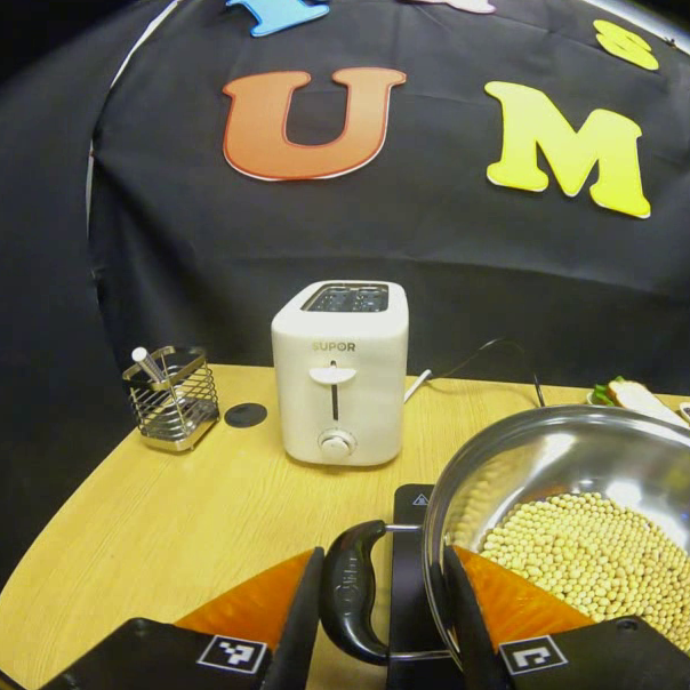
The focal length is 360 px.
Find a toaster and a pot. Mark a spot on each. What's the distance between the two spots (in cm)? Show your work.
Toaster: at (337, 330), depth ≈ 29.2 cm
Pot: at (571, 448), depth ≈ 22.1 cm
Offset across the image ≈ 19.3 cm
Depth offset = 29.2 - 22.1 = 7.1 cm
Total distance = √(offset across the image² + depth offset²) = √(19.3² + 7.1²) = 20.6 cm
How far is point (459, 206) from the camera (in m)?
0.541
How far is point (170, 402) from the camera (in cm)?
36.1
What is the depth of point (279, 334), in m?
0.293
